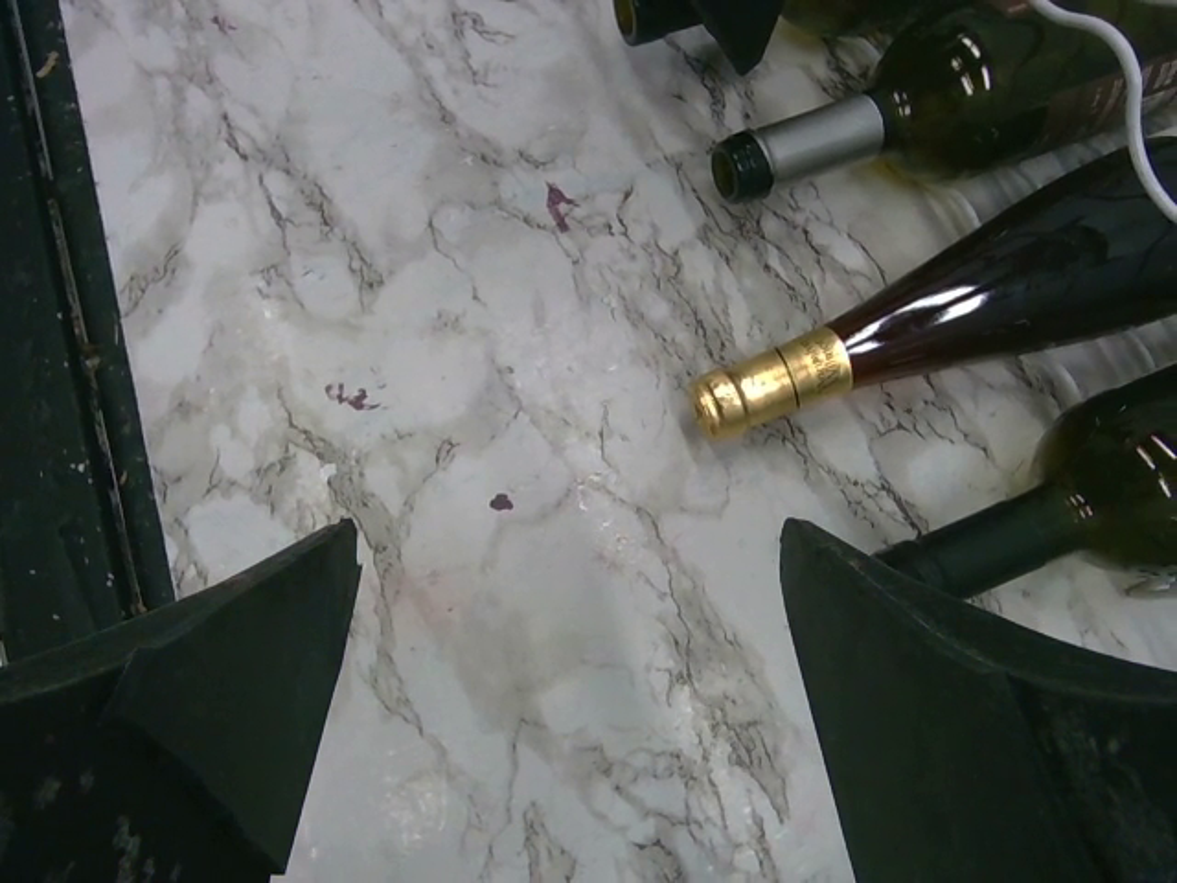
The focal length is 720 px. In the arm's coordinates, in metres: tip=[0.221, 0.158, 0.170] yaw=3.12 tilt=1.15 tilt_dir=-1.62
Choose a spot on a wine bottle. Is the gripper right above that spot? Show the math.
Wine bottle: pixel (1100, 501)
Spot straight below the gripper: (560, 600)
Offset right in the image ≈ 0.195 m
Offset up in the image ≈ 0.029 m
Image right, in the arm's axes = (cos(yaw), sin(yaw)) = (cos(3.12), sin(3.12)) = (-1.000, 0.022)
Image up, in the arm's axes = (-sin(yaw), cos(yaw)) = (-0.022, -1.000)
Move = offset right × image right + offset up × image up = 0.195 × (-1.000, 0.022) + 0.029 × (-0.022, -1.000) = (-0.196, -0.025) m
Target = tip + move = (0.221, 0.158) + (-0.196, -0.025) = (0.025, 0.133) m
Length of the move = √((-0.196)² + (-0.025)²) = 0.198 m
Lined up (within 0.02 m)? 0.198 ≥ 0.02, so no
